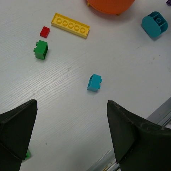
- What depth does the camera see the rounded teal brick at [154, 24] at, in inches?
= 14.7
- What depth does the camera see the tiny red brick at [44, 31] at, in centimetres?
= 33.8
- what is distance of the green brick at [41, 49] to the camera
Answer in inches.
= 11.9
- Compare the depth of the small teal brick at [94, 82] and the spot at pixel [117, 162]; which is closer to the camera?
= spot at pixel [117, 162]
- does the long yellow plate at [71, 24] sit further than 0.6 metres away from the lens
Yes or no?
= No
